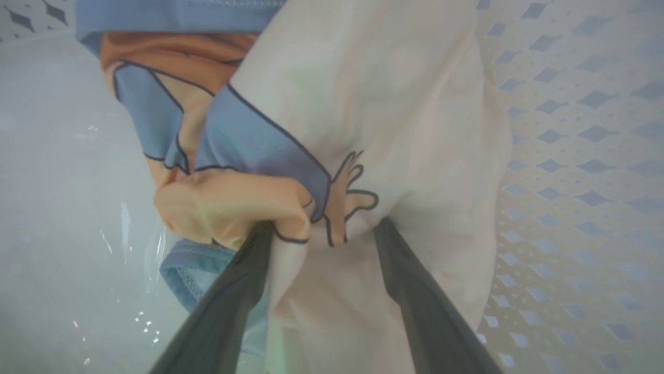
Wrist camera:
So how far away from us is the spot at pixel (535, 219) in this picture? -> 18.0cm
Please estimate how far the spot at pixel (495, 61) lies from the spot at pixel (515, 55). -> 2.0cm
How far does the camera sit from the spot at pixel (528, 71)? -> 16.5cm
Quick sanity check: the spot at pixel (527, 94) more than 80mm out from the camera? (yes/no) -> yes
